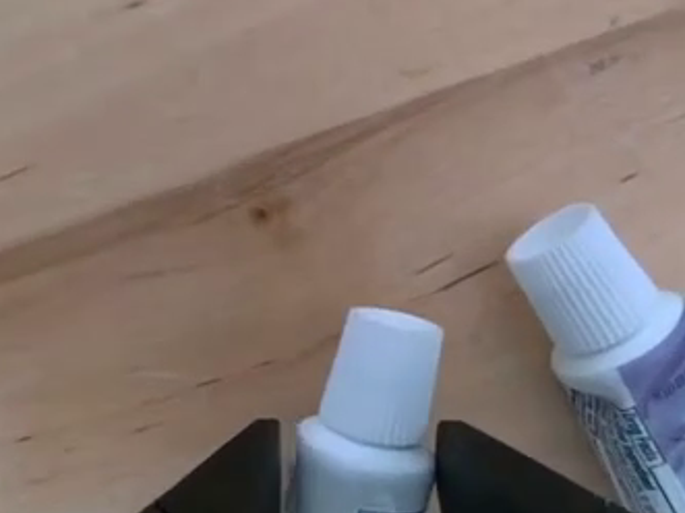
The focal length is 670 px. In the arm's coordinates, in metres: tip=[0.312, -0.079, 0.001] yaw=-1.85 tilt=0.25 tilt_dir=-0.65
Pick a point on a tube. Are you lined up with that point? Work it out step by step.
Tube: pixel (346, 503)
Where the gripper would land: (363, 456)
Gap right in the image ~ -0.005 m
Gap up in the image ~ -0.002 m
Image right, in the arm's axes = (cos(yaw), sin(yaw)) = (cos(-1.85), sin(-1.85)) = (-0.276, -0.961)
Image up, in the arm's axes = (-sin(yaw), cos(yaw)) = (0.961, -0.276)
Move = gap right * image right + gap up * image up = -0.005 * (-0.276, -0.961) + (-0.002) * (0.961, -0.276) = (-0.001, 0.005) m
Target = tip + move = (0.312, -0.079) + (-0.001, 0.005) = (0.311, -0.074) m
Distance to move = sqrt((-0.001)**2 + 0.005**2) = 0.005 m
Lined up (within 0.02 m)? 0.005 < 0.02, so yes
